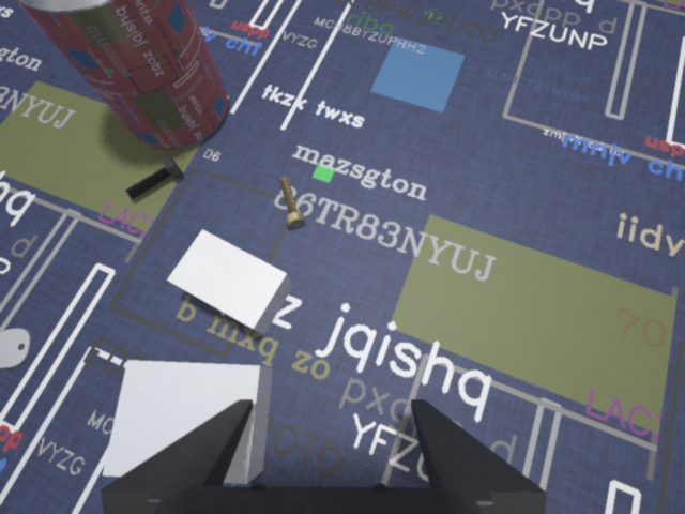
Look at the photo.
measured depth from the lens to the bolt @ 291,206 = 24.1 centimeters
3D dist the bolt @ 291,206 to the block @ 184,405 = 12.6 centimeters
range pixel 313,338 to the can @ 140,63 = 17.4 centimeters
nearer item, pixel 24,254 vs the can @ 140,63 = The can @ 140,63
